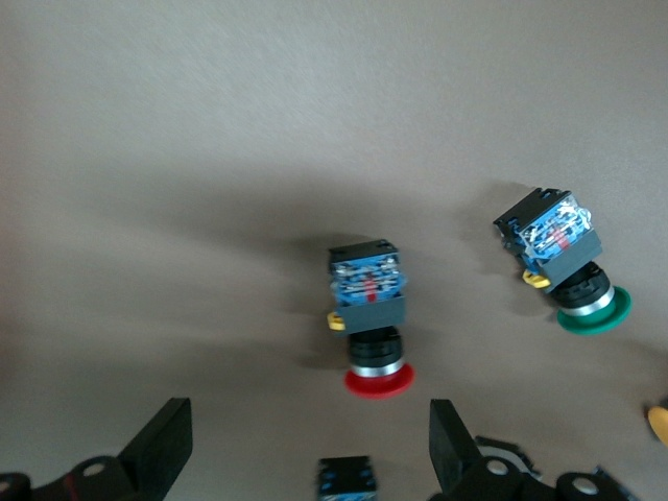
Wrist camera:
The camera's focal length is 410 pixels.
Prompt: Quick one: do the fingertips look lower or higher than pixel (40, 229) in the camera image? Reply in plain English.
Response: In the camera image, the fingertips appear lower than pixel (40, 229).

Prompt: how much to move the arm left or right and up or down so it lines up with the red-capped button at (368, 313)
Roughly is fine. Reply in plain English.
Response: Jog 0.03 m right and 0.03 m up.

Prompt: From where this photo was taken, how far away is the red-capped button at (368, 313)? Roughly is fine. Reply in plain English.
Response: Close to 0.20 m.

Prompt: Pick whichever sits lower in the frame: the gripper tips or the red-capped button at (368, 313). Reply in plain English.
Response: The gripper tips are lower in the frame.

